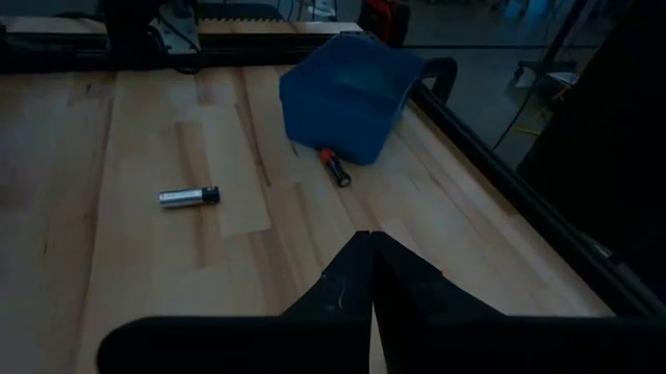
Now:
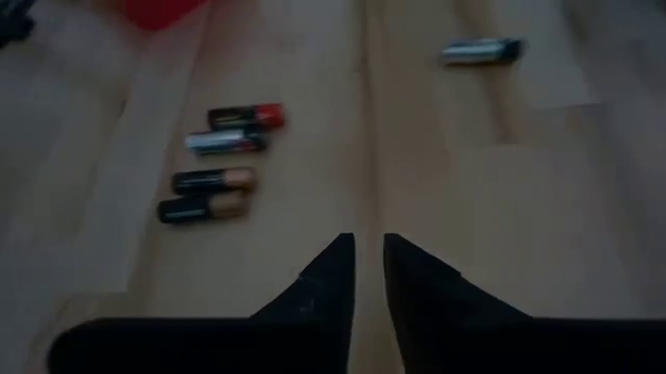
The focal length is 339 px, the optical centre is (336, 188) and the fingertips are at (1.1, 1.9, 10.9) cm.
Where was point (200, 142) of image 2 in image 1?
out of view
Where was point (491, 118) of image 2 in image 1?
[194, 247]
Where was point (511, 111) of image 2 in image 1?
[210, 240]
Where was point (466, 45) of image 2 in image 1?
[179, 191]
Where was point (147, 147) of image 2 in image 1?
out of view
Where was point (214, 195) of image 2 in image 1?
out of view
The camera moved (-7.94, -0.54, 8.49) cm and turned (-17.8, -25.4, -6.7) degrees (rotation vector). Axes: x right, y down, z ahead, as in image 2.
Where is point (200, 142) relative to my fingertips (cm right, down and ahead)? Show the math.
Same point in image 1: out of view, so can't triangulate
Depth ≈ 21.0 cm
Right of the camera = (x - centre x) * depth / focal length = (200 - 336) * 21.0 / 339 = -8.4 cm
Down from the camera = (y - centre y) * depth / focal length = (142 - 188) * 21.0 / 339 = -2.8 cm
From the fingertips = (right, down, depth) - fingertips = (-8.4, -2.8, 21.0) - (1.1, 1.9, 10.9) = (-9.5, -4.7, 10.1) cm
Between the fingers? no
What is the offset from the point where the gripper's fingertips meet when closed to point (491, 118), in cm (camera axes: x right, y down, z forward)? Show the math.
Same point in image 1: (194, 247)
Lens distortion: small
Corrected for the turn = (194, 247) rotated by (17.8, 25.4, 6.7) degrees = (353, 132)
Parallax in x = 353 - 491 = -138 px
Pixels from centre = 353 - 336 = 17 px
Depth = (focal length * move right - pixels from centre * move ahead) / parallax = (339 * (-7.94) - 17 * 8.49) / (-138) = (-2691.66 - 144.33) / (-138) = -2835.99 / (-138) = 20.6 cm
Right of the camera = (x - centre x) * depth / focal length = (491 - 336) * 20.6 / 339 = 9.4 cm
Down from the camera = (y - centre y) * depth / focal length = (118 - 188) * 20.6 / 339 = -4.3 cm
From the fingertips = (right, down, depth) - fingertips = (9.4, -4.3, 20.6) - (1.1, 1.9, 10.9) = (8.3, -6.2, 9.7) cm
Between the fingers? no
